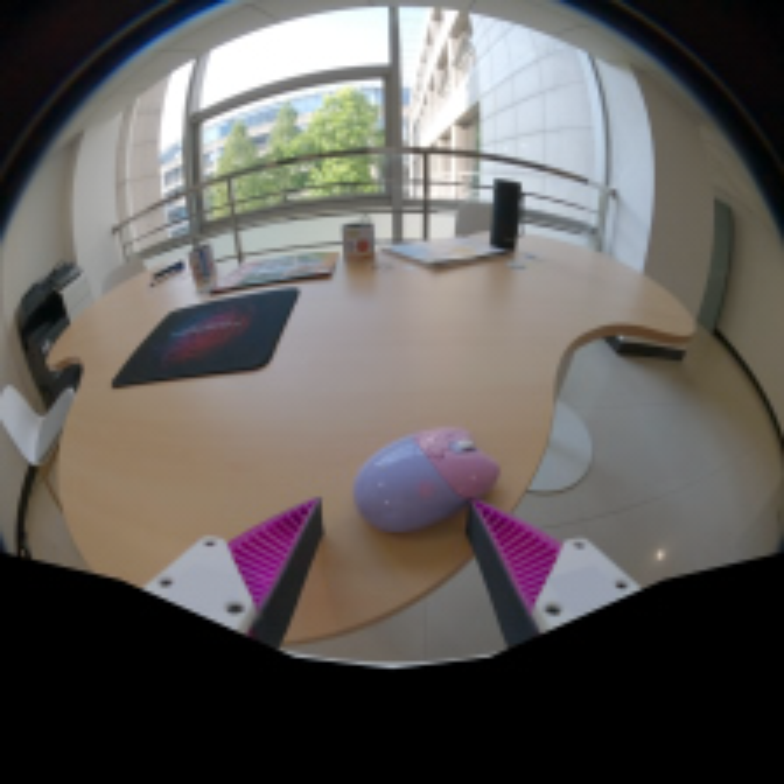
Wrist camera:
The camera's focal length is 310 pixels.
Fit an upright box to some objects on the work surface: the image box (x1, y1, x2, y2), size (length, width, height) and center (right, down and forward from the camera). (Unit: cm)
1. purple computer mouse: [354, 427, 500, 532], [9.0, 5.6, 3.7], [2.1, 6.1, 19.6] cm

